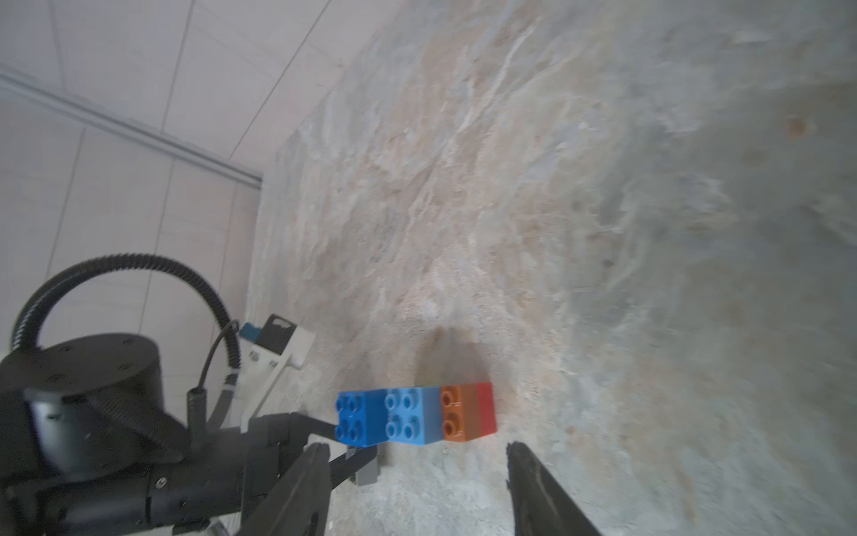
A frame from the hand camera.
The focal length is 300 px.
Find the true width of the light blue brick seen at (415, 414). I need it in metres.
0.04 m.
